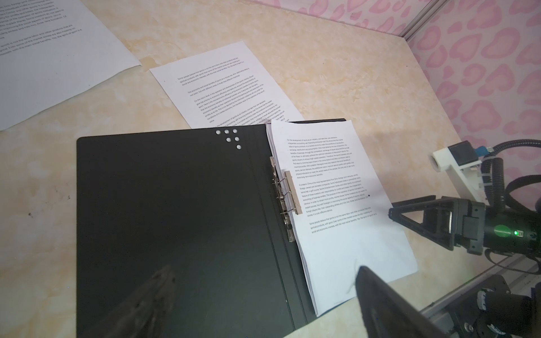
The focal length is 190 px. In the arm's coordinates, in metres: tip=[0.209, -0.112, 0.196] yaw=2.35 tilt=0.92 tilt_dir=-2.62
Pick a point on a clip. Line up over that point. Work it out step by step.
Clip: at (288, 193)
Spot straight below the gripper: (218, 265)
Offset right in the picture ≈ 0.099 m
Offset up in the picture ≈ 0.096 m
Picture right, in the arm's axes = (cos(yaw), sin(yaw)) = (cos(2.35), sin(2.35)) = (-0.703, 0.711)
Picture up, in the arm's axes = (-sin(yaw), cos(yaw)) = (-0.711, -0.703)
Move = offset right * picture right + offset up * picture up = 0.099 * (-0.703, 0.711) + 0.096 * (-0.711, -0.703) = (-0.138, 0.003) m
Target = tip + move = (0.209, -0.112) + (-0.138, 0.003) = (0.071, -0.109) m
Length of the move = sqrt((-0.138)^2 + 0.003^2) = 0.138 m
Already lined up (within 0.02 m)? 0.138 >= 0.02, so no
